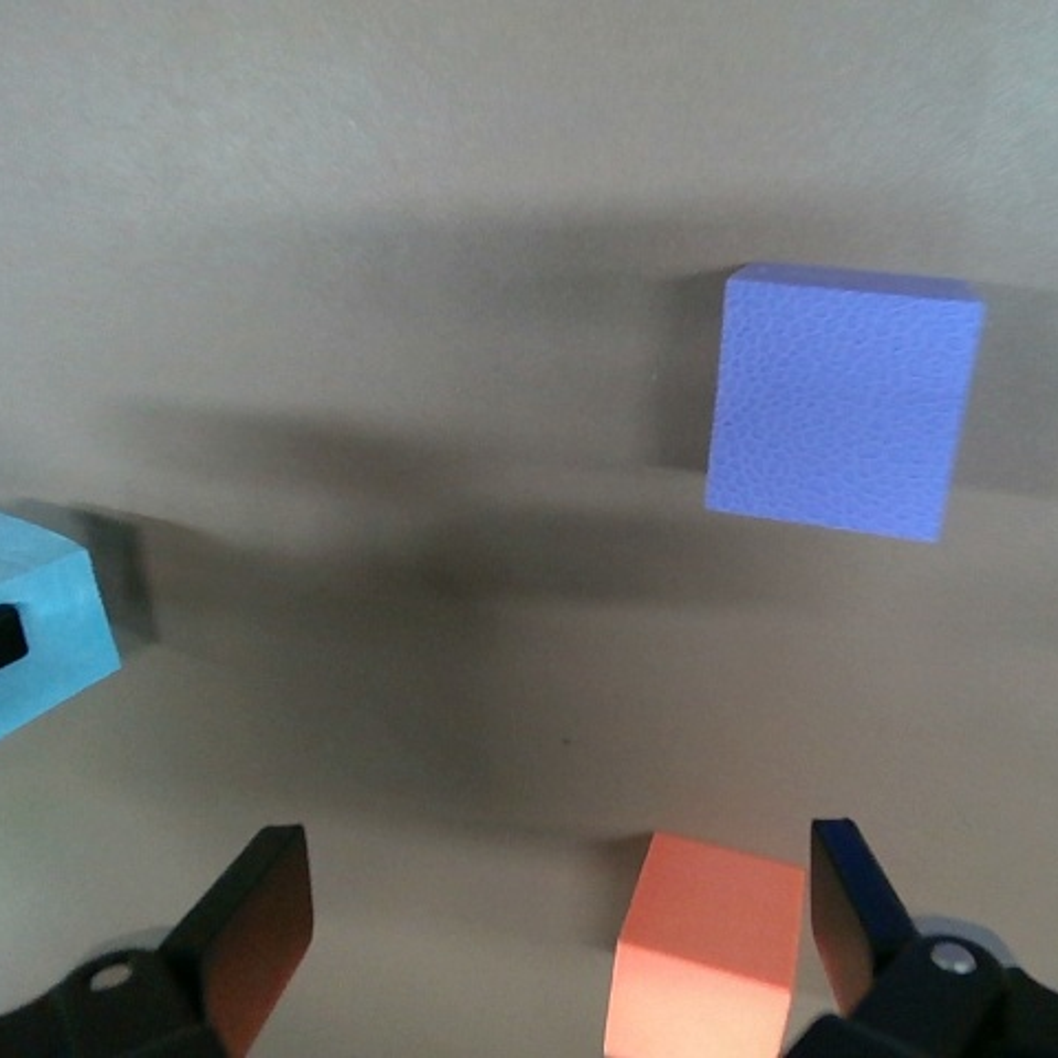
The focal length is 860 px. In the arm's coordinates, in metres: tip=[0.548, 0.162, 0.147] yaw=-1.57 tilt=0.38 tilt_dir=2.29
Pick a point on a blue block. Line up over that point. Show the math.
Blue block: at (845, 364)
Where the gripper would land: (706, 553)
Error right in the picture ≈ 0.043 m
Error up in the picture ≈ 0.078 m
Picture right, in the arm's axes = (cos(yaw), sin(yaw)) = (cos(-1.57), sin(-1.57)) = (0.001, -1.000)
Picture up, in the arm's axes = (-sin(yaw), cos(yaw)) = (1.000, 0.001)
Move = error right · picture right + error up · picture up = 0.043 · (0.001, -1.000) + 0.078 · (1.000, 0.001) = (0.078, -0.043) m
Goal = tip + move = (0.548, 0.162) + (0.078, -0.043) = (0.626, 0.119) m
Distance to move = √(0.078² + (-0.043)²) = 0.089 m
Lined up to begin with (within 0.02 m)? 0.089 ≥ 0.02, so no
